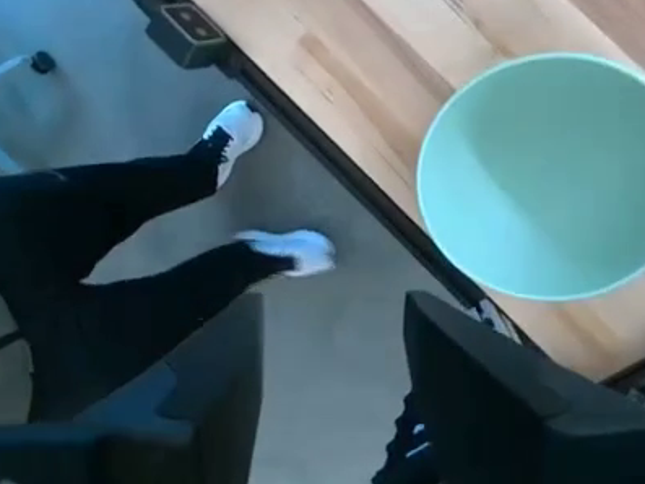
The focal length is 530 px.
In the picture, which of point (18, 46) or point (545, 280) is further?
point (18, 46)

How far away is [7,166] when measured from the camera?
1671mm

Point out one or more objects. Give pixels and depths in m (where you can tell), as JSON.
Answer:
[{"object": "person", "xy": [5, 288]}, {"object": "pale green bowl", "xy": [559, 174], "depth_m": 0.378}]

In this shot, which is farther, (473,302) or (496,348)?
(473,302)

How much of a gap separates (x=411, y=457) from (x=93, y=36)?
1416 millimetres

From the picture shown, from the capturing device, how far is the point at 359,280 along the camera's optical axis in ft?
4.556

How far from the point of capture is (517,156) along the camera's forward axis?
0.384 meters

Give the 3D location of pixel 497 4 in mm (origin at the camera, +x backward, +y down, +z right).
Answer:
(-360, -163, 119)

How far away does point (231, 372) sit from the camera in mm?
73

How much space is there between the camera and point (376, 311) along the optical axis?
55.24 inches

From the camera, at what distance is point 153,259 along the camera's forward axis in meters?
1.608

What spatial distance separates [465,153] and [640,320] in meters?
0.182

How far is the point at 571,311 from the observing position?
0.419 meters

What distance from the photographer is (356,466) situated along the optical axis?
1.627 m

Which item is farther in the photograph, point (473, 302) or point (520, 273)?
point (473, 302)

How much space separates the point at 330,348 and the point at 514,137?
3.877ft

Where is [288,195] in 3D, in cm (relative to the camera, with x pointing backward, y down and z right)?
(-137.5, -12.2, -9.1)

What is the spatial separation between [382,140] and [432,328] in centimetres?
34.7
